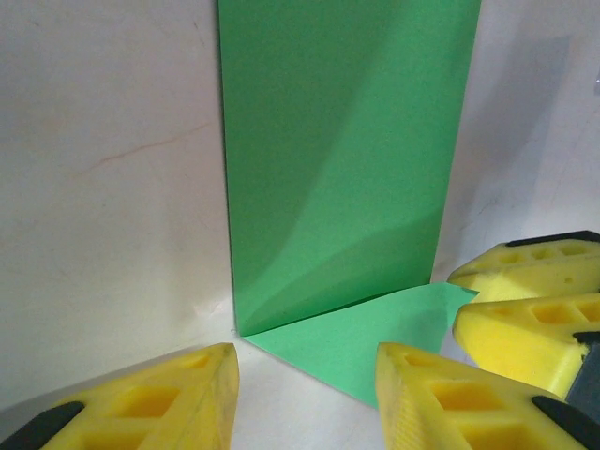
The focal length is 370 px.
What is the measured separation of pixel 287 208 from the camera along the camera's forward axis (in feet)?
0.346

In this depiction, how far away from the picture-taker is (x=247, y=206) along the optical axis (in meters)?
0.096

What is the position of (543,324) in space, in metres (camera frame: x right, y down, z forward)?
(0.076, 0.031, 0.114)

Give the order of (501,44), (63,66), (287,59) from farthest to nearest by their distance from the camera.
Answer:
(501,44) → (287,59) → (63,66)

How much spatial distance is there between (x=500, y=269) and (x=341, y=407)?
87 millimetres

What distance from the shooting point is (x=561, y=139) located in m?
0.273

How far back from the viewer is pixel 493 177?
0.663 feet

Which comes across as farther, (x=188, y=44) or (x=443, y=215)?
(x=443, y=215)

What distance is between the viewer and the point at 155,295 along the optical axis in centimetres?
8.5

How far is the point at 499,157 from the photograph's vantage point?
20.0 centimetres

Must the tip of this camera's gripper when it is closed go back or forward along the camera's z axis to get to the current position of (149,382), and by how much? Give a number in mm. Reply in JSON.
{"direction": "back", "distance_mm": 22}

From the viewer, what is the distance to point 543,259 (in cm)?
15.1

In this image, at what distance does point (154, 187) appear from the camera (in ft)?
0.258

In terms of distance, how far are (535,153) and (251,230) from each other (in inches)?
8.87

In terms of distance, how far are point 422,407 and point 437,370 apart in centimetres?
1.4

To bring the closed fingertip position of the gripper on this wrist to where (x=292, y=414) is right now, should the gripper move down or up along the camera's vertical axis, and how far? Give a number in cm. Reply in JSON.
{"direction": "down", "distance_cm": 3.3}

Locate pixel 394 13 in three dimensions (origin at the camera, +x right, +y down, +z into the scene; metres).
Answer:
(0.030, -0.067, 0.116)

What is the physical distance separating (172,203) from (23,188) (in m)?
0.027

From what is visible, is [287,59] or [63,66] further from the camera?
[287,59]

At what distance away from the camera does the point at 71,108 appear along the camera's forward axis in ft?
0.214

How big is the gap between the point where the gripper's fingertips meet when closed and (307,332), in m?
0.030

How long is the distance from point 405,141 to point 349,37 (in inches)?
1.82

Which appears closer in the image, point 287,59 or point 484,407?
point 484,407

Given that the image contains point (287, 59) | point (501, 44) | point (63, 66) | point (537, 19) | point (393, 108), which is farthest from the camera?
point (537, 19)

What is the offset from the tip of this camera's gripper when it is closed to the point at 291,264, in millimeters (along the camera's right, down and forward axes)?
(-4, -23, 19)

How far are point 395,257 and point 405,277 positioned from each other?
0.050 feet

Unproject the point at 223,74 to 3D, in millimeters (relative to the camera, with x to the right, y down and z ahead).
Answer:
(-17, -34, 83)
